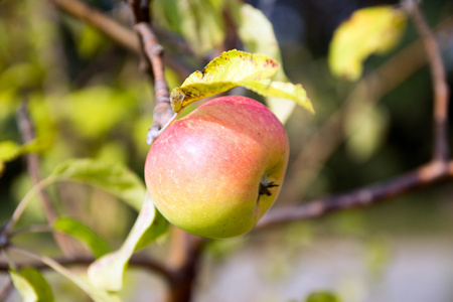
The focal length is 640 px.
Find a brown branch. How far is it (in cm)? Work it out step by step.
Location: (37, 177)
Edges: (19, 107), (65, 254)
Span in pixels = sqrt((65 - 19)^2 + (254 - 107)^2) = 154 px
Actual span ≈ 11.5 cm
Distance = focal length * actual span / span in pixels = 640 * 11.5 / 154 = 47.8 cm
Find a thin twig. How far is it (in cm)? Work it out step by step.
Location: (158, 80)
Edges: (147, 23), (156, 137)
Span in pixels = sqrt((156 - 147)^2 + (137 - 23)^2) = 114 px
Actual span ≈ 5.6 cm
Distance = focal length * actual span / span in pixels = 640 * 5.6 / 114 = 31.4 cm
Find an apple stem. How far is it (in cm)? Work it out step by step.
Location: (154, 136)
Edges: (146, 142), (179, 113)
Span in pixels = sqrt((179 - 146)^2 + (142 - 113)^2) = 44 px
Actual span ≈ 2.1 cm
Distance = focal length * actual span / span in pixels = 640 * 2.1 / 44 = 30.5 cm
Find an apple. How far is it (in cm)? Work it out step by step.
Location: (218, 167)
Edges: (165, 216), (274, 115)
Span in pixels = sqrt((274 - 165)^2 + (216 - 115)^2) = 149 px
Actual span ≈ 7.1 cm
Distance = focal length * actual span / span in pixels = 640 * 7.1 / 149 = 30.5 cm
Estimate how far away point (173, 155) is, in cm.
30.1
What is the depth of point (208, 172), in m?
0.30
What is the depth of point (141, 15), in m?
0.35
